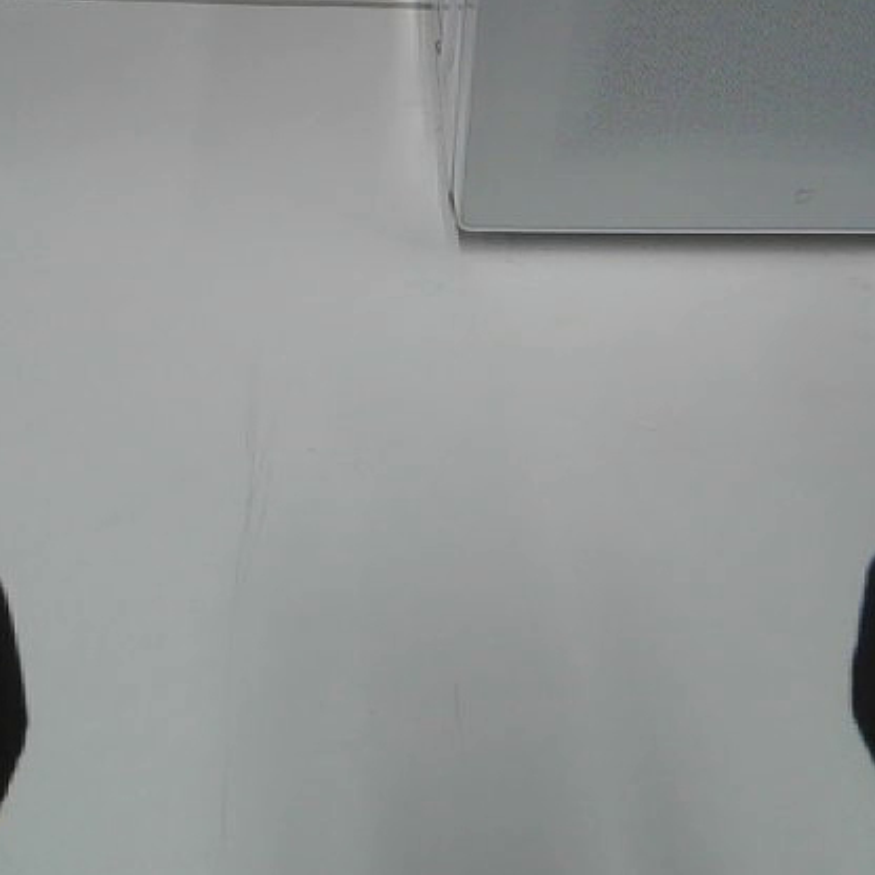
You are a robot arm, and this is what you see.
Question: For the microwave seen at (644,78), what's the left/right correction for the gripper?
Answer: 0.097 m right or so.

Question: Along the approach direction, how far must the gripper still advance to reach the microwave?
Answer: Close to 0.405 m.

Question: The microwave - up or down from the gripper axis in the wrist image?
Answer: Go up to aim at the microwave.

